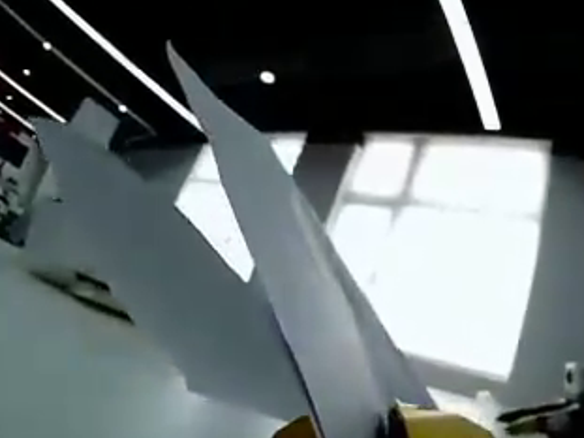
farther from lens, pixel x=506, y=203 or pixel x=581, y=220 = Pixel x=506, y=203
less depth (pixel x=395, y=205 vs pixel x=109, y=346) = Pixel x=109, y=346
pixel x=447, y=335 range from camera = 7.4ft
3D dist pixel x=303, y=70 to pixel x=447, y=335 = 7.8ft
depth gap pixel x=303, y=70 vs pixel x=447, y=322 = 2.9ft
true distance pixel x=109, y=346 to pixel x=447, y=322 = 7.4ft
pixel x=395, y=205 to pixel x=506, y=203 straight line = 2.8ft
